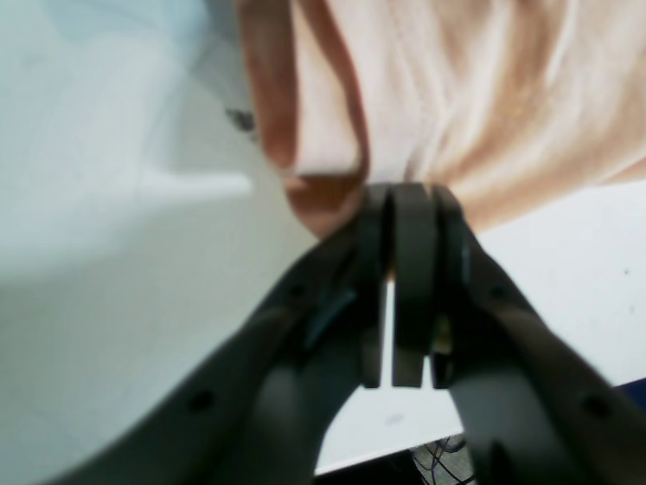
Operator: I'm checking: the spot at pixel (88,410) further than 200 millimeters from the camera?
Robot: no
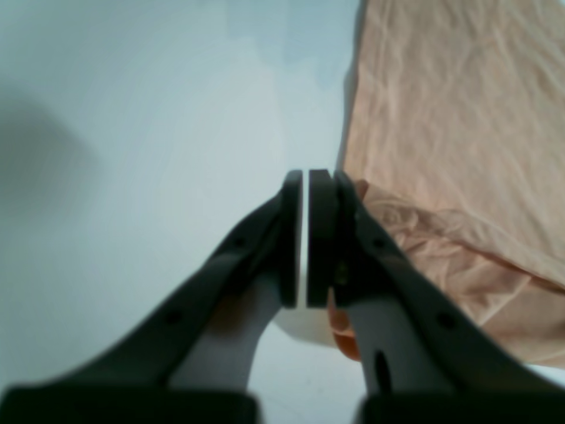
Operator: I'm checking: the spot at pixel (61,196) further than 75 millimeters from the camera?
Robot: yes
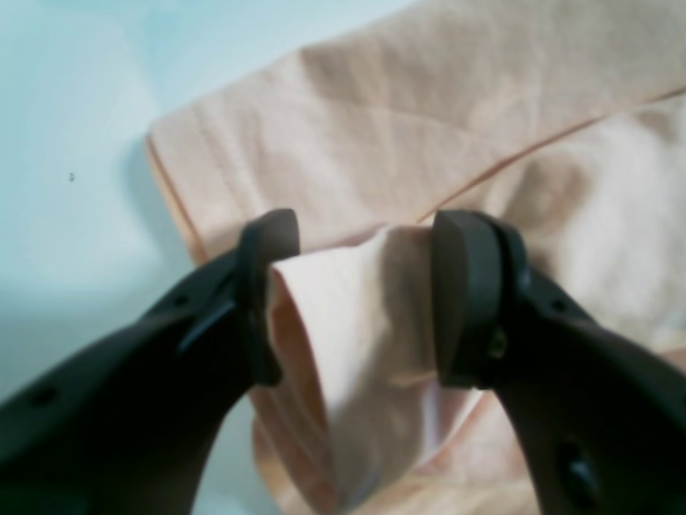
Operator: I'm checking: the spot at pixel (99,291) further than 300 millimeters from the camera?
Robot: no
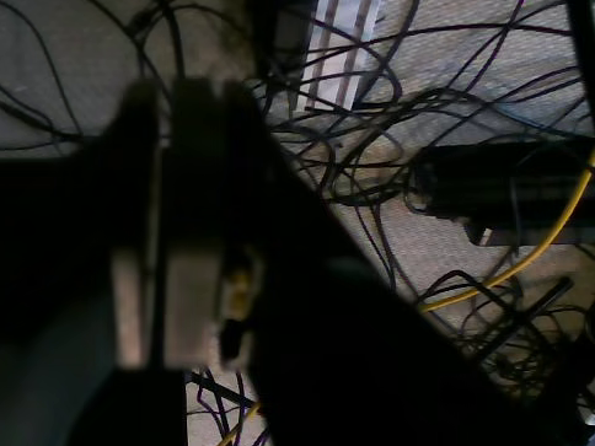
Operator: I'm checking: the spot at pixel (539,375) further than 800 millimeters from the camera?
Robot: yes
